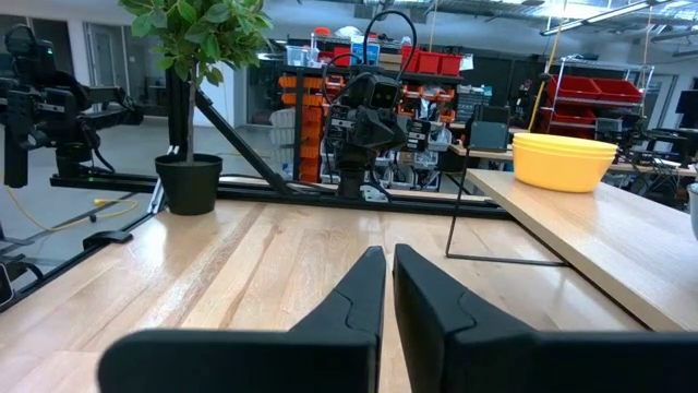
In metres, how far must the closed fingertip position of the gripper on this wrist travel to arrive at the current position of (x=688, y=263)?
0.268

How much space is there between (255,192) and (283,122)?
7.821 ft

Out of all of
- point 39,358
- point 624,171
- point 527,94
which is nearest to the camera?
point 39,358

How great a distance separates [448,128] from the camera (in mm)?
2437

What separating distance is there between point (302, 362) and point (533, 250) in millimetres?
666

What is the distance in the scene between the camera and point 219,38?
55.0 cm

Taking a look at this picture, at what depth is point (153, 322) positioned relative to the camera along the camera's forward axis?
35.9cm

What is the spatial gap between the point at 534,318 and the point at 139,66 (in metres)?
5.743

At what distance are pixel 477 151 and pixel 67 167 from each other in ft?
7.300

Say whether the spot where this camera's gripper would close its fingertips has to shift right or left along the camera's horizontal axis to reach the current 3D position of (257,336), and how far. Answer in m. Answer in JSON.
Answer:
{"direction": "left", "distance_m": 0.020}

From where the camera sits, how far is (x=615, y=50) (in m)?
4.682

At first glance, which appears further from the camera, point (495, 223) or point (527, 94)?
point (527, 94)

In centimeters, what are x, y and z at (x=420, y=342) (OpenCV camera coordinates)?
(1.5, 3.1, 7.4)

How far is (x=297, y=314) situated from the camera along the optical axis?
38.9 centimetres

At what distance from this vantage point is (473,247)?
0.608 meters

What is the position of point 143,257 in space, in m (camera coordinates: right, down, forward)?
(-0.296, 0.083, 0.490)

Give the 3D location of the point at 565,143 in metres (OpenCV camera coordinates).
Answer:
(0.256, -0.066, 0.412)

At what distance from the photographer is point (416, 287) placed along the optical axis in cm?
7.6

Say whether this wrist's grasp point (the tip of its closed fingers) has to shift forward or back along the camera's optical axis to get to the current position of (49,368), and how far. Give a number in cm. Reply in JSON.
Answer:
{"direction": "forward", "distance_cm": 18.5}

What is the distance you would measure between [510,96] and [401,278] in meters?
5.221

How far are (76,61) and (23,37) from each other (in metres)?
5.274

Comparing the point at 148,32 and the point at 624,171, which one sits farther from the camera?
the point at 624,171

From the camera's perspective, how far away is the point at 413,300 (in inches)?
3.08

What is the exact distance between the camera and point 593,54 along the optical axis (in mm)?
4732

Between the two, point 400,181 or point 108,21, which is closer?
point 400,181

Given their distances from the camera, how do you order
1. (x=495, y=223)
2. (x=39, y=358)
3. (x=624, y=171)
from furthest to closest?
(x=624, y=171)
(x=495, y=223)
(x=39, y=358)

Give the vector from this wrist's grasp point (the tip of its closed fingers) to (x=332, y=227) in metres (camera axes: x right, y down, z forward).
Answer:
(-0.046, 0.035, 0.537)
